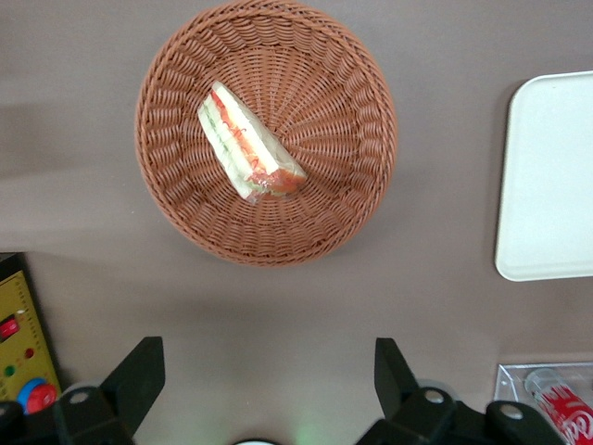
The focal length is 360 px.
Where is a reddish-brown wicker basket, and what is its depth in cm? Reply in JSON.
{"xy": [324, 75], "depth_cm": 41.2}
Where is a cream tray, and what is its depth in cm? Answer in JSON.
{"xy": [548, 177], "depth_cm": 45.9}
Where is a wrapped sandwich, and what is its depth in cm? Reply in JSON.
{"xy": [248, 141], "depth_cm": 35.2}
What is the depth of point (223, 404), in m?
0.590
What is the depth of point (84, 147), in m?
0.458
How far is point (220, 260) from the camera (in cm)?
50.6
